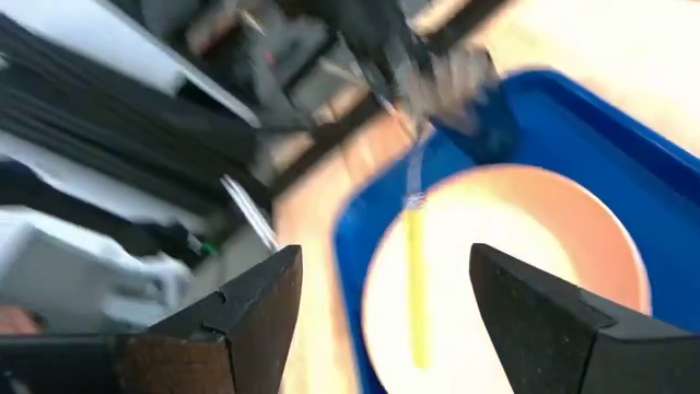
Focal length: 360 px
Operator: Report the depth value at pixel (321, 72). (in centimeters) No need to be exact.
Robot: The scene depth at pixel (321, 72) is 93cm.
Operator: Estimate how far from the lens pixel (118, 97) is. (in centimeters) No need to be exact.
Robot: Pixel (118, 97) is at a depth of 54cm.
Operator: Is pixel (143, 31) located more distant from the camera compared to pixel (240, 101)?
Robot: No.
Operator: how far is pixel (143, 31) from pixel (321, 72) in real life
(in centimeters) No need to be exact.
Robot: The distance separating pixel (321, 72) and pixel (143, 31) is roughly 270cm.
